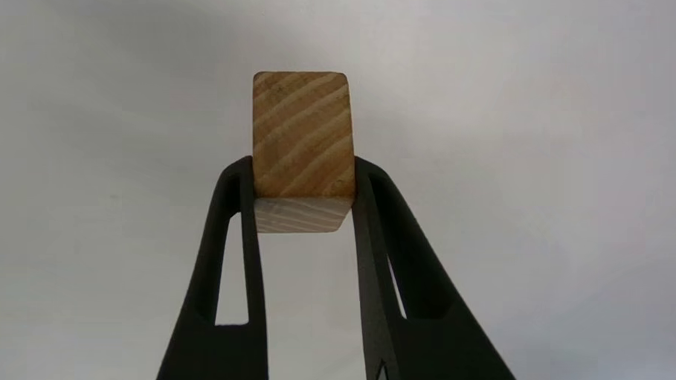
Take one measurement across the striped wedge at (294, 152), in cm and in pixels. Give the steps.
True size ≈ 2.4 cm
Endpoints: (252, 152), (353, 152)
Apparent size = 353 − 252 = 101 px
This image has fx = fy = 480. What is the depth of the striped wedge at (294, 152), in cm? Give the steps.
Distance = focal length × true size ÷ apparent size = 480 × 2.4 ÷ 101 = 11.4 cm
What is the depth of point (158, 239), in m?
0.228
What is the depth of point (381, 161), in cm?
22.3
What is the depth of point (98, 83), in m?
0.193
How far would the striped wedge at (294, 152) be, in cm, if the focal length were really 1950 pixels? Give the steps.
Distance = focal length × true size ÷ apparent size = 1950 × 2.4 ÷ 101 = 46.3 cm
